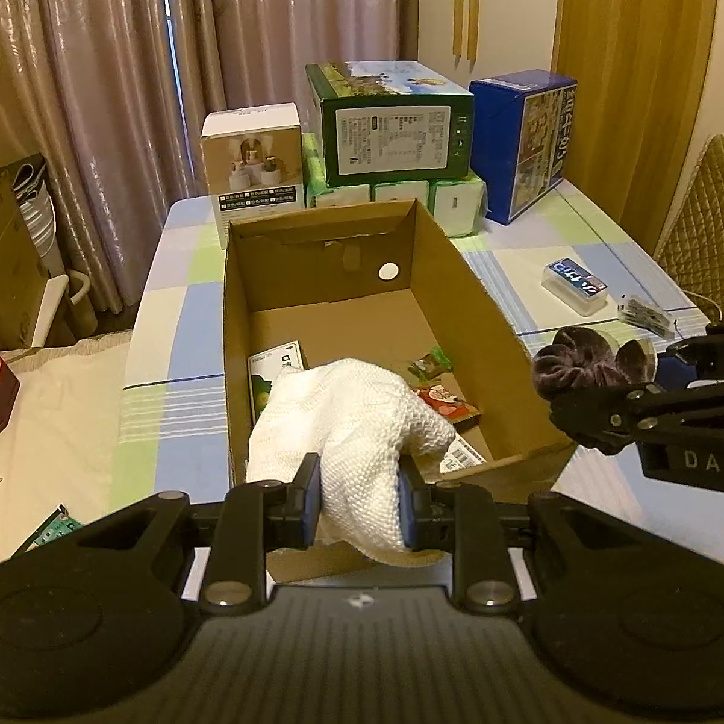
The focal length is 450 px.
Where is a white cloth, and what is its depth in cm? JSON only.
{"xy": [353, 411], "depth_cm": 15.2}
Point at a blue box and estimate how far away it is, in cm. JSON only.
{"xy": [524, 112], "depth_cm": 55.4}
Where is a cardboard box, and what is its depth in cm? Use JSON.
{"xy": [250, 148], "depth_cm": 54.0}
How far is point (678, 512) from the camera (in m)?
0.337
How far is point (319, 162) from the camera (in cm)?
59.8
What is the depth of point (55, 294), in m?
1.153
